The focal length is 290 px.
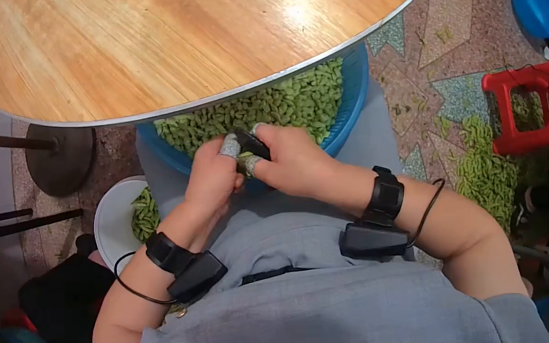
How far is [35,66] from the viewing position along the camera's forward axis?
286 millimetres

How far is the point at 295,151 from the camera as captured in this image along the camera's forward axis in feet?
0.989

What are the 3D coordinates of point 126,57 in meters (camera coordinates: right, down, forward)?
(-0.176, -0.135, 0.292)

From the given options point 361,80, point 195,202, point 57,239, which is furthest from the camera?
point 57,239

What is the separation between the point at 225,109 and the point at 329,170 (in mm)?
236

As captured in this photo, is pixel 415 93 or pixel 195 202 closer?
pixel 195 202

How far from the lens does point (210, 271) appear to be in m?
0.304

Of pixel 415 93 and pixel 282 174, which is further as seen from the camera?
pixel 415 93

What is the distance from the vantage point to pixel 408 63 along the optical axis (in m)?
1.050

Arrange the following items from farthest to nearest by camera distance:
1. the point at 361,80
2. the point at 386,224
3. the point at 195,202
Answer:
the point at 361,80
the point at 195,202
the point at 386,224

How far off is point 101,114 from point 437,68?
1.262 meters

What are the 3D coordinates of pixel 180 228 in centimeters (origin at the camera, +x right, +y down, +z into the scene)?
(-10.6, 6.5, 31.3)

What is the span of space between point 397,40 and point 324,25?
0.976m

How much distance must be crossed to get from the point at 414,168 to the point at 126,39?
1.092 m

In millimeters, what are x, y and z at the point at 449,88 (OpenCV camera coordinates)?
(780, -353, 1074)

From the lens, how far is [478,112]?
3.549ft

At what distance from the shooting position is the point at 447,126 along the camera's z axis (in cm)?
107.3

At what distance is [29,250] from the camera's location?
1.045m

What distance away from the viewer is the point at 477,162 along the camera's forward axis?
1.066 m

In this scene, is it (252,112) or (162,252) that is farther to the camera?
(252,112)

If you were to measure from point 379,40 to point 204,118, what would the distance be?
92.5 cm

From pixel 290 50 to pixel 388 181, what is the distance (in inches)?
6.93

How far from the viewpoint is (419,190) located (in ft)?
0.938
